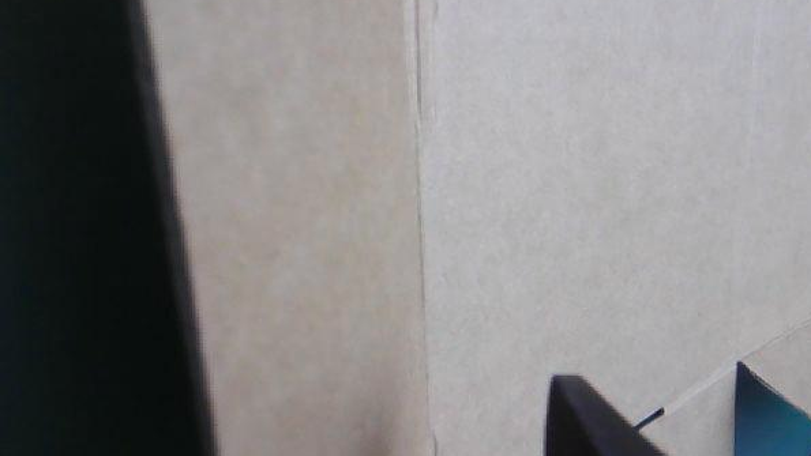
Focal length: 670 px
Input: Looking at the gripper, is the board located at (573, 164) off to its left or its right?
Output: The answer is right.
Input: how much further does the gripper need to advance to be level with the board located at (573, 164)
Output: About 3.9 in.
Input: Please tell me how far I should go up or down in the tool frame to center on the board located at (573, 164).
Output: You'd move 1.0 in up.
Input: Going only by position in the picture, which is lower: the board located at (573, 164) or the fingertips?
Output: The fingertips are lower in the picture.
